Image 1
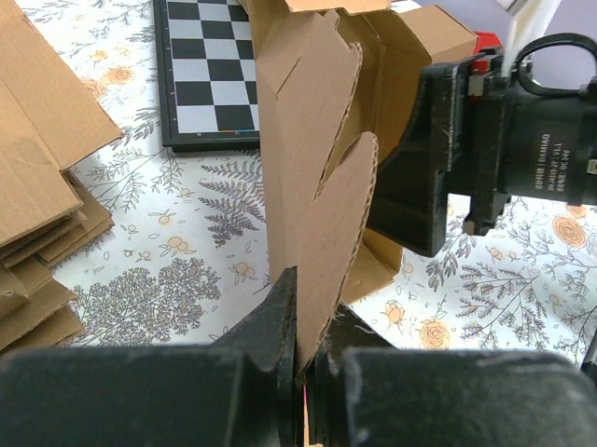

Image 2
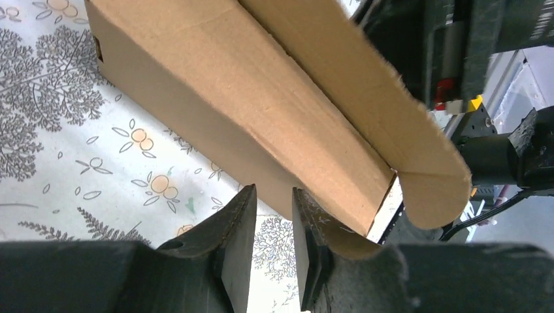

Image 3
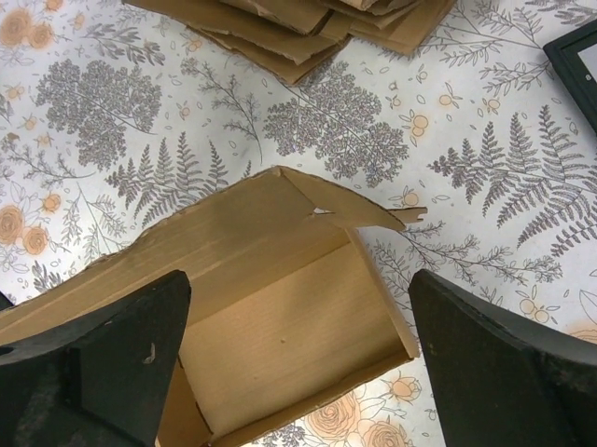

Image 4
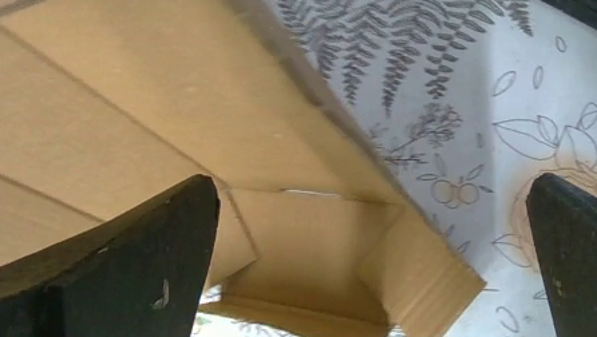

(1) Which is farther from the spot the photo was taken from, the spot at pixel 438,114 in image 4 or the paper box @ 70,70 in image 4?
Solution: The spot at pixel 438,114 in image 4.
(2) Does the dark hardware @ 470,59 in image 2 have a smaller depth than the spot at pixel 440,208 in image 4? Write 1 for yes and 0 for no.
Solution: 1
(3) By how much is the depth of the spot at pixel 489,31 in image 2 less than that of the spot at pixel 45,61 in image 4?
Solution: 2.9 inches.
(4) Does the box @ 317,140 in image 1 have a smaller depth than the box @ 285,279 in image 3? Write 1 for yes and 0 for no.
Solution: 1
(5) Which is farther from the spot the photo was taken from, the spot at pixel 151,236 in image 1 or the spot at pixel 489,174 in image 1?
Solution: The spot at pixel 151,236 in image 1.
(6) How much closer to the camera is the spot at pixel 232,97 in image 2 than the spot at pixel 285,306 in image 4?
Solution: 5.0 inches.
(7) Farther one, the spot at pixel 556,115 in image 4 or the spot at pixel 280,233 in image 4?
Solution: The spot at pixel 280,233 in image 4.
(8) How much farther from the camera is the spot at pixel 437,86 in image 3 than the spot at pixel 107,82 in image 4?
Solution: 4.1 inches.
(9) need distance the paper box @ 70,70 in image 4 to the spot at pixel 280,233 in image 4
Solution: 4.6 inches.
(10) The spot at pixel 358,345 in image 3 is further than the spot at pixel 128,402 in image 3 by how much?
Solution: 7.5 inches.
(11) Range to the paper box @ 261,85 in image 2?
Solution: 5.5 inches.
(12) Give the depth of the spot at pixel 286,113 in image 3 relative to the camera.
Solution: 13.2 inches.
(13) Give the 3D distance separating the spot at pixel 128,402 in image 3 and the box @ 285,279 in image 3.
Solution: 8.5 inches.
